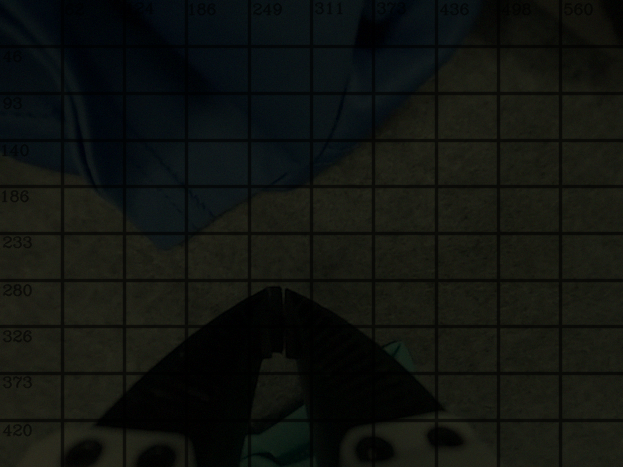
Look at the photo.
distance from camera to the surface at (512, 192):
14 cm.
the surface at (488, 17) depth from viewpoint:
12 cm.
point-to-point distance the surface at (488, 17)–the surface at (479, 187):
5 cm.
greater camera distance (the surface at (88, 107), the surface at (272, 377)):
The surface at (272, 377).
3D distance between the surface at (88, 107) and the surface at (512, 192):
12 cm.
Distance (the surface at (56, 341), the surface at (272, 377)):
7 cm.
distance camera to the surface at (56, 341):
15 cm.
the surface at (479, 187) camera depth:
14 cm.
